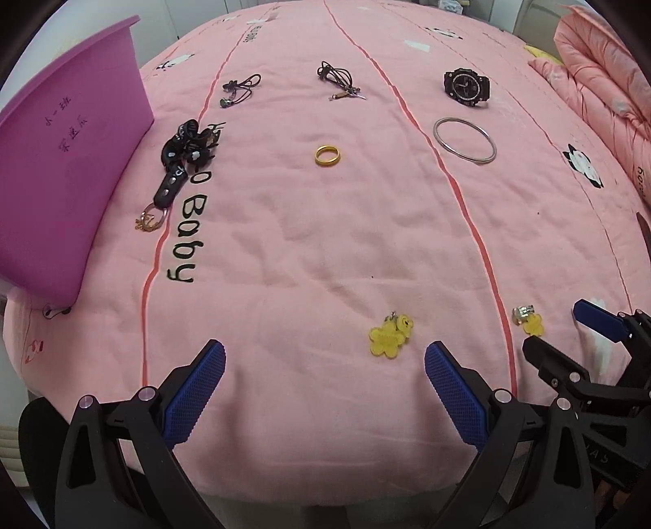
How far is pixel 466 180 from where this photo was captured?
0.595ft

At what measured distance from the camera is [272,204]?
17.8 cm

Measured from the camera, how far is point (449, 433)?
4.42 inches

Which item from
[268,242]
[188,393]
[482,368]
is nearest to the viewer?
[188,393]

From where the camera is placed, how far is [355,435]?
0.382 feet

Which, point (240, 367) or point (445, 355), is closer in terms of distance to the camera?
point (445, 355)

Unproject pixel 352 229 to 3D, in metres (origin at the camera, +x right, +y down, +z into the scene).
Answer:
(0.018, -0.029, 0.166)

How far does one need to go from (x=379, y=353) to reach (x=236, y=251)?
0.375 ft

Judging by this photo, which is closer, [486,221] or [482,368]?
[482,368]

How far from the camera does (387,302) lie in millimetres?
146

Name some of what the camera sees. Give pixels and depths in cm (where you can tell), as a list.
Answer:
- black wristwatch (466, 86): 21.9 cm
- yellow flower-shaped charm (391, 336): 13.7 cm
- pink quilted bedspread (326, 252): 16.0 cm
- purple plastic tub (69, 179)
- gold band ring (328, 156)
- silver clasp (523, 313): 13.4 cm

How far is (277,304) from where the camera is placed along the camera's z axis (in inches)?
5.81

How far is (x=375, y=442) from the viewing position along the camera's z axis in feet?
0.374

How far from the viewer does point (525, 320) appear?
133 mm

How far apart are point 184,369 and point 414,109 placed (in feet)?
1.006

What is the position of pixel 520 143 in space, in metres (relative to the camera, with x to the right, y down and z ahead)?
(0.241, -0.160, 0.207)

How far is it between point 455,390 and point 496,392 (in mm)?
18

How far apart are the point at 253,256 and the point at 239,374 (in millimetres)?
77
